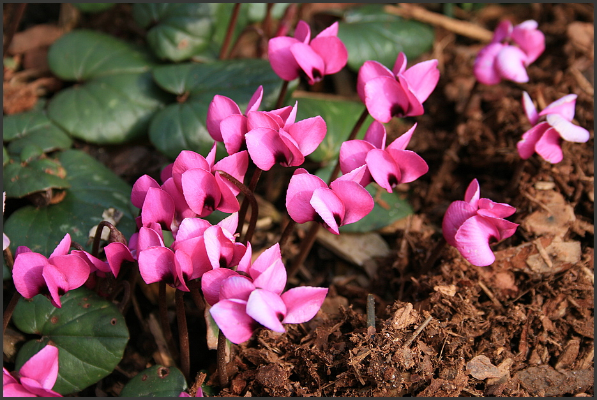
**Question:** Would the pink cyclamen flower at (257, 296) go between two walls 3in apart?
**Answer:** yes

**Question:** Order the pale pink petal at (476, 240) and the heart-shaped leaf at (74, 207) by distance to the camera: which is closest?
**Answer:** the pale pink petal

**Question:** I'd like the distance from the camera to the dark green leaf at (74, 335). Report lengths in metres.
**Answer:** 0.208m

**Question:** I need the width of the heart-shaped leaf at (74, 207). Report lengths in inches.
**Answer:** 1.7in

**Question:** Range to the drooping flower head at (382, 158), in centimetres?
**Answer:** 19.5cm

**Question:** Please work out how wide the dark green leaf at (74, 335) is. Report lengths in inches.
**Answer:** 1.3in

